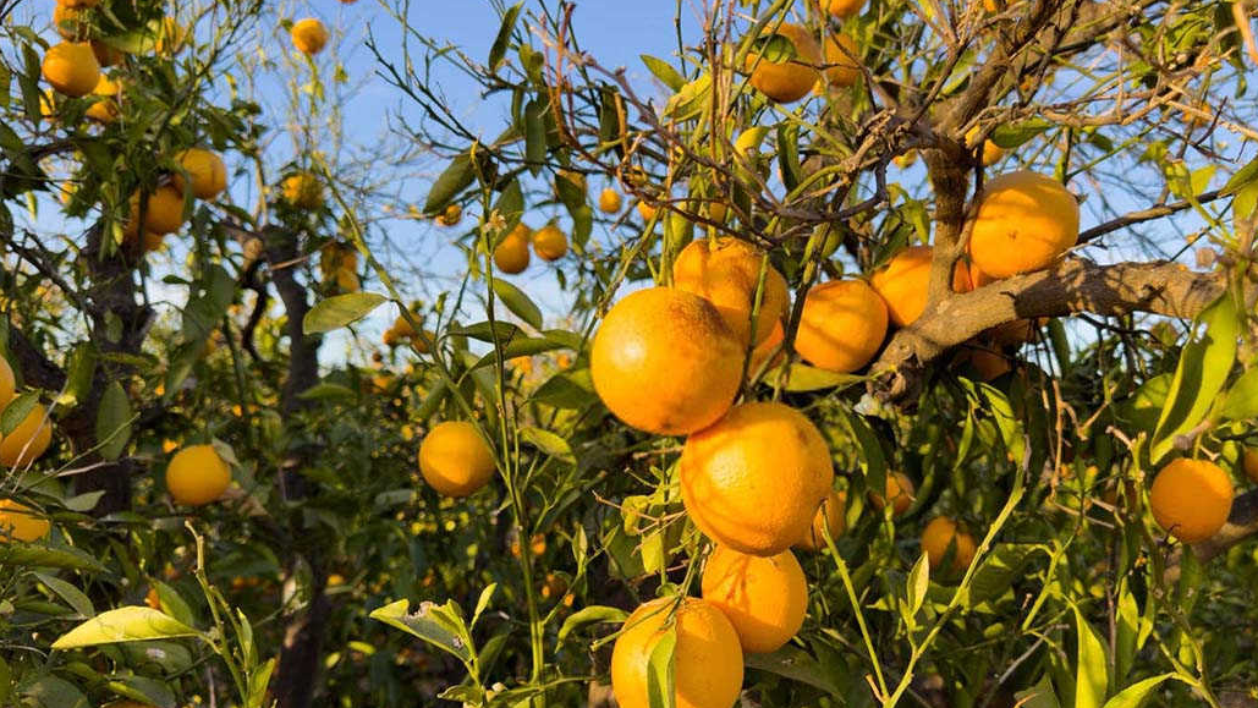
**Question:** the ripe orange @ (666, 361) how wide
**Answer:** 7.4 centimeters

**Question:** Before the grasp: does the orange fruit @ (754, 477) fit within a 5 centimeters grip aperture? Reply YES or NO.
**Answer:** NO

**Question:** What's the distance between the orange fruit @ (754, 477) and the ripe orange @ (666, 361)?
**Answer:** 7.2 centimeters

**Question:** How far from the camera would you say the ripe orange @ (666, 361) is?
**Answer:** 54.0 centimeters

